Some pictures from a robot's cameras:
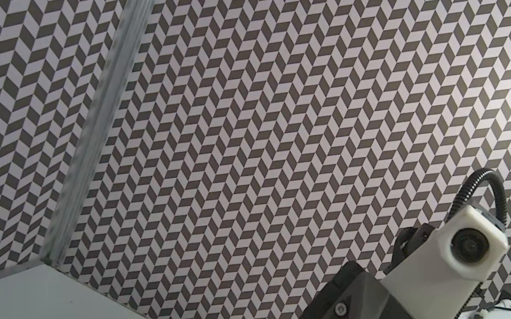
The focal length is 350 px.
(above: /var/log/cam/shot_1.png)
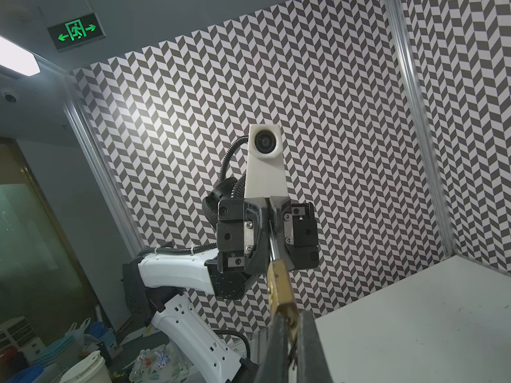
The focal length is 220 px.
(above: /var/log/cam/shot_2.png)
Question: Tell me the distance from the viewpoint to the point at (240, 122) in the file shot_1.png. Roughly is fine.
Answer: around 777 mm

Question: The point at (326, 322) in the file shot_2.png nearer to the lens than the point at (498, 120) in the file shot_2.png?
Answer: no

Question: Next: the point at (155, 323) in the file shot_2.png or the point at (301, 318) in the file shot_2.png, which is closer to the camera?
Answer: the point at (301, 318) in the file shot_2.png

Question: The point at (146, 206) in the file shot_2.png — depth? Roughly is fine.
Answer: around 720 mm

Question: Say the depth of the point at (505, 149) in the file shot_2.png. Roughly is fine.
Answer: around 434 mm

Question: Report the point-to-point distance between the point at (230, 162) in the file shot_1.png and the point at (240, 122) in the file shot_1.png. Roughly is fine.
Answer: around 85 mm

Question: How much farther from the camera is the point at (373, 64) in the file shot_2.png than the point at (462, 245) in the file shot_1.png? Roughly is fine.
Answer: 487 mm

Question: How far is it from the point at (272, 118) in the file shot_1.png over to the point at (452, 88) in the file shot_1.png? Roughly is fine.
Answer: around 376 mm

